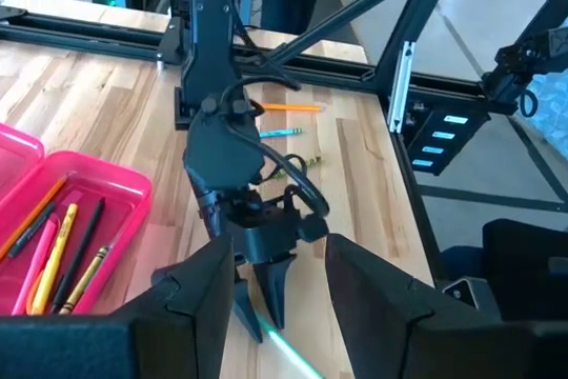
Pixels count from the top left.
Q: If the pink pen at column 39, row 257 must end up exactly halfway across the photo, which way does it travel, left or right?
A: right
Q: If air were blown at the yellow pen at column 46, row 282 from the outside inward toward the photo's middle, which way would the yellow pen at column 46, row 282 be pushed, right or left?
A: right
